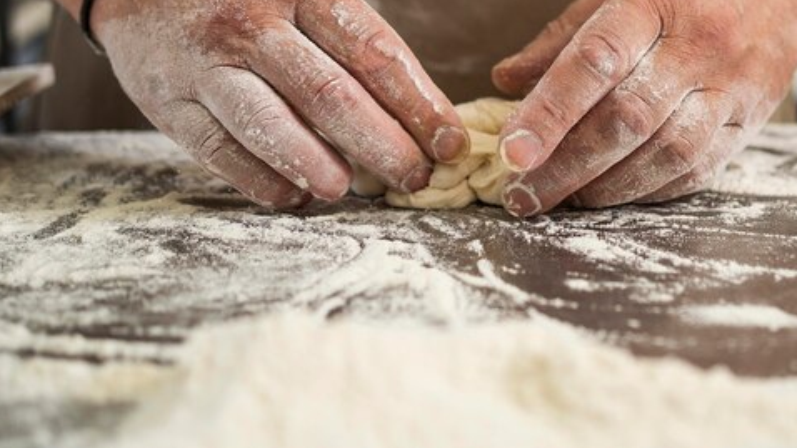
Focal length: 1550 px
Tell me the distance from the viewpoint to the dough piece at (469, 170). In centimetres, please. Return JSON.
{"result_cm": 62.4}
